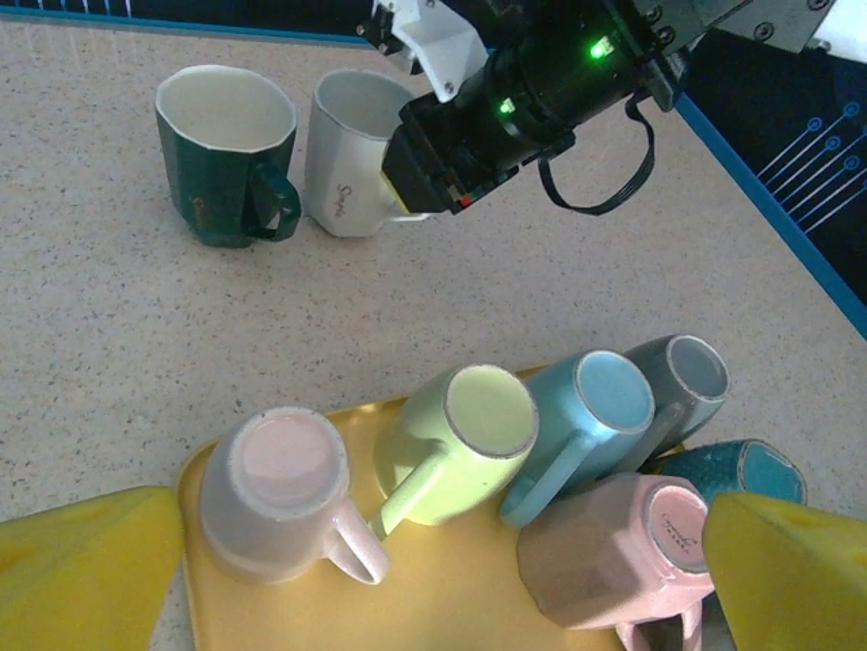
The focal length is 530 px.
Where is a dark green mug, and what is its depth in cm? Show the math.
Position in the image: (226, 121)
Edges: (225, 67), (231, 247)
Span in the image = √((231 - 225)² + (247 - 67)²) = 180 px
Physical span ≈ 12.4 cm
Distance from the camera = focal length × physical span / span in the image = 530 × 12.4 / 180 = 36.5 cm
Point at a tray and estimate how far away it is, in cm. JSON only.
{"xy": [453, 596], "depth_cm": 32.5}
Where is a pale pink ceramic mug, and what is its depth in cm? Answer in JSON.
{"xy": [278, 511], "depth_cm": 22.4}
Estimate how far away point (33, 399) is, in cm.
31.1
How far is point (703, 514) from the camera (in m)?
0.283
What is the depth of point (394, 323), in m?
0.424
